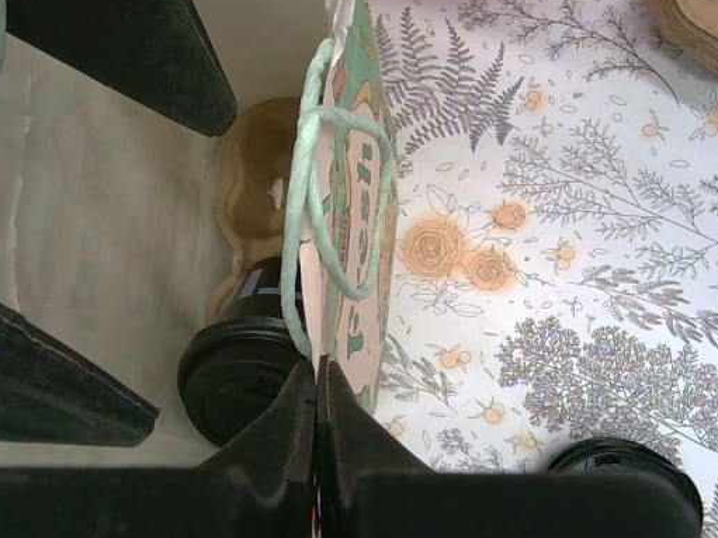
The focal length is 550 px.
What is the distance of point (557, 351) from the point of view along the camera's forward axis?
1.233 feet

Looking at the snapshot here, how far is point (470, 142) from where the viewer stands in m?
0.393

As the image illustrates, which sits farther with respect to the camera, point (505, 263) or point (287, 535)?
point (505, 263)

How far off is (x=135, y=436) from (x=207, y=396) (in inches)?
6.72

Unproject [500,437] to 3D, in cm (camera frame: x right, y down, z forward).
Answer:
(9.6, 11.5, 37.4)

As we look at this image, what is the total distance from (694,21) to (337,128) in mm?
286

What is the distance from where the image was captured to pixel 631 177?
1.250 ft

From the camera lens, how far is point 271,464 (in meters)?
0.077

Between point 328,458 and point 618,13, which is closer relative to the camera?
point 328,458

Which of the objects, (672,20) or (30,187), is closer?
(30,187)

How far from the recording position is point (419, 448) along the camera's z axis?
379 mm

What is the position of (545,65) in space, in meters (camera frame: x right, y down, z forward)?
(0.127, -0.139, 0.393)

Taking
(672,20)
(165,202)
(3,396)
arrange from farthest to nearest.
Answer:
1. (672,20)
2. (165,202)
3. (3,396)

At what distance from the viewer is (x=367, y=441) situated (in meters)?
0.088

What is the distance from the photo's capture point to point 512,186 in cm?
38.8

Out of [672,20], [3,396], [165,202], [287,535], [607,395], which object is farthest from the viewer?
[607,395]

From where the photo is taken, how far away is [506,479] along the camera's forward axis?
3.3cm

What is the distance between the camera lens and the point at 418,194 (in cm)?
39.3

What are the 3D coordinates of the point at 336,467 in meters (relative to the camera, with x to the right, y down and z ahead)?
(-0.003, 0.028, 0.076)

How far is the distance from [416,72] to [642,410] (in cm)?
27.6

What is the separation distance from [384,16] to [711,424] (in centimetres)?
35.4

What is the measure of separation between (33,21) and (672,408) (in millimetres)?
398

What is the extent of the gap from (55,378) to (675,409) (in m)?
0.389
